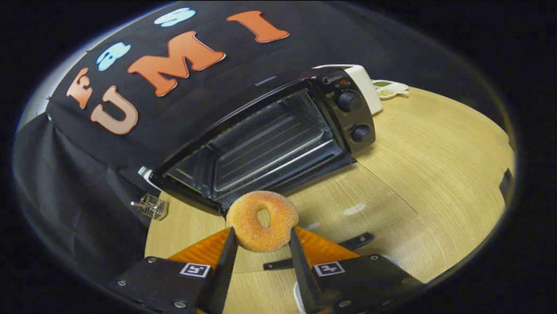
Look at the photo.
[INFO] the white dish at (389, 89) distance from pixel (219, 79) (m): 0.620
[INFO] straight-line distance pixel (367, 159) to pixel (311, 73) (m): 0.195
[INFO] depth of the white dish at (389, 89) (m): 0.410
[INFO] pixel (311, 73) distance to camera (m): 0.222
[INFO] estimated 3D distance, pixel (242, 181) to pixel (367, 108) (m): 0.274
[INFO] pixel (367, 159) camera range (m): 0.292
